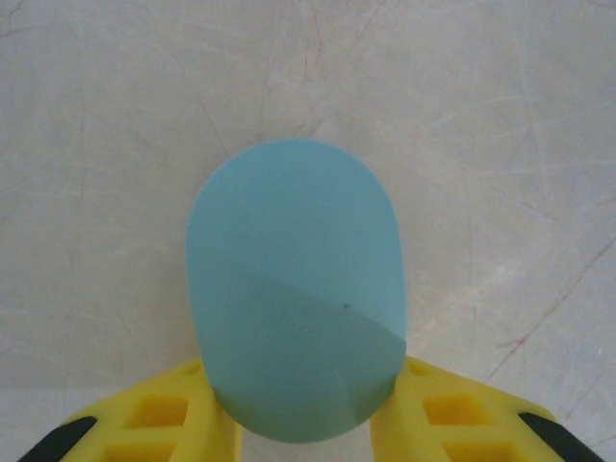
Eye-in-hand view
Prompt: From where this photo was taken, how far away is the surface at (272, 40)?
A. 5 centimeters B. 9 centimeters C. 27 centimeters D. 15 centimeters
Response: B. 9 centimeters

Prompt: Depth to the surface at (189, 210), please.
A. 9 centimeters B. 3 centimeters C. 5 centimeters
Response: A. 9 centimeters

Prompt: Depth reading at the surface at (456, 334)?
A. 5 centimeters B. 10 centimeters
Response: B. 10 centimeters

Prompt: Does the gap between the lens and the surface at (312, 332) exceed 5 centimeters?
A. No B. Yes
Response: B. Yes

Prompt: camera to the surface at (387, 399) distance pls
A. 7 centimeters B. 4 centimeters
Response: A. 7 centimeters

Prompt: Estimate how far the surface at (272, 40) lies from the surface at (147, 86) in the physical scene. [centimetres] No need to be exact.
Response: 3 centimeters.

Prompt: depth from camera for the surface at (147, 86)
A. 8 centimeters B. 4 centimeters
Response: A. 8 centimeters

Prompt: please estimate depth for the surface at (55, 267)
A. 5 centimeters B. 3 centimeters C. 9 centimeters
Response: C. 9 centimeters

